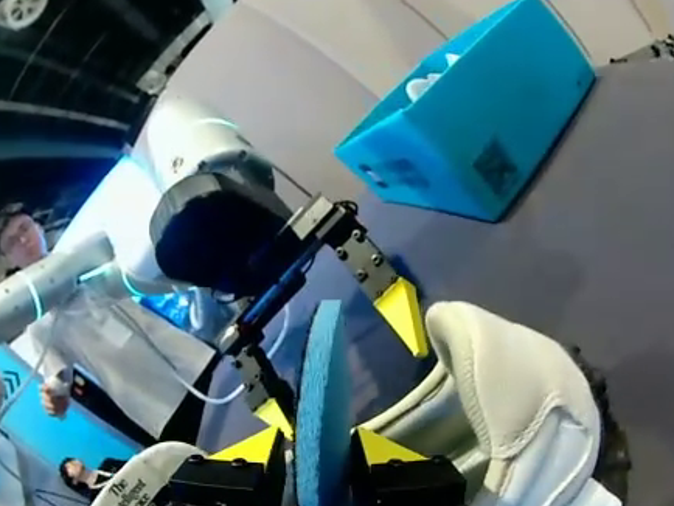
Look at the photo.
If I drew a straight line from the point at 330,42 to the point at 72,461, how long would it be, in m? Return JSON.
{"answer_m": 2.907}
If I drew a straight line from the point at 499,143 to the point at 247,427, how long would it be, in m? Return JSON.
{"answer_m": 0.502}
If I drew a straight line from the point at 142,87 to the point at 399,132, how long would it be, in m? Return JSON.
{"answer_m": 6.064}
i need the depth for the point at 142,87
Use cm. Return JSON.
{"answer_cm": 444.4}
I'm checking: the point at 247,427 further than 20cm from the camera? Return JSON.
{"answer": true}
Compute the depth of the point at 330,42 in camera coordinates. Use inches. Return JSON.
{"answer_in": 59.9}
